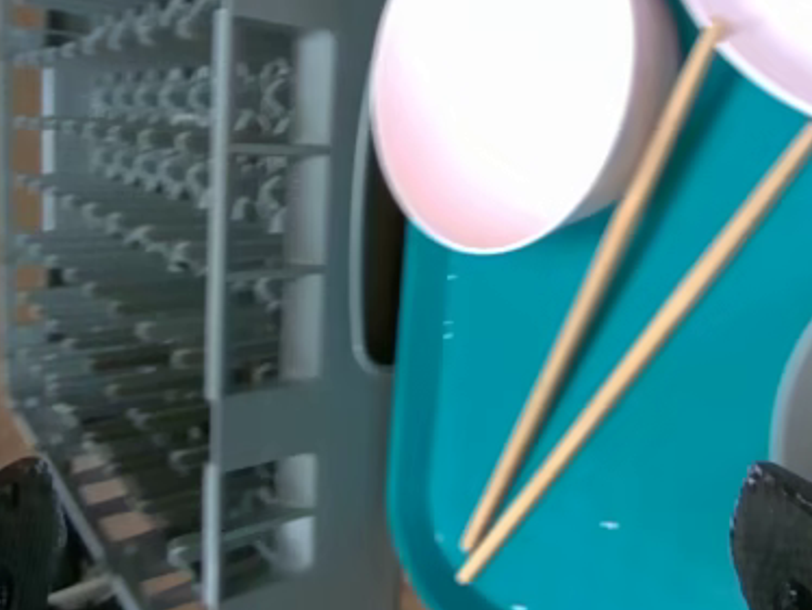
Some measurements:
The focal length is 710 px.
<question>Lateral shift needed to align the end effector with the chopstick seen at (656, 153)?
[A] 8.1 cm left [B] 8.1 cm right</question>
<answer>B</answer>
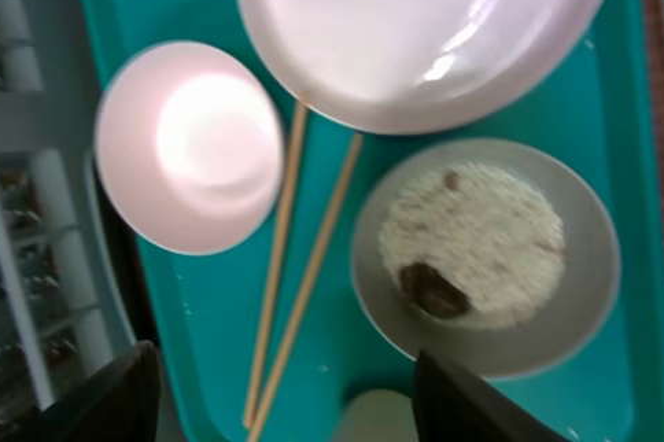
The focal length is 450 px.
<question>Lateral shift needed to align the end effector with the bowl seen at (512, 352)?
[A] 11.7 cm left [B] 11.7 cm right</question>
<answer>B</answer>
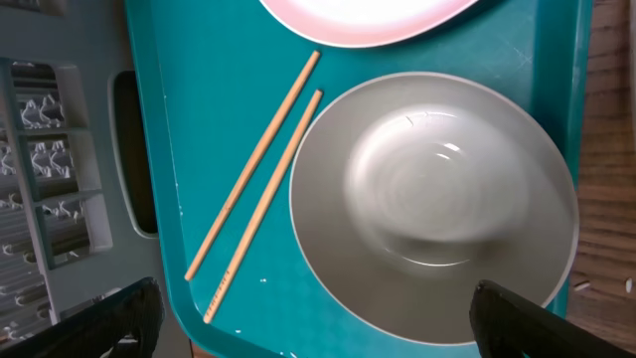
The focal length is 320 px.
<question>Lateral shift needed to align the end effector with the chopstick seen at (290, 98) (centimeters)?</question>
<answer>1.7 cm left.</answer>
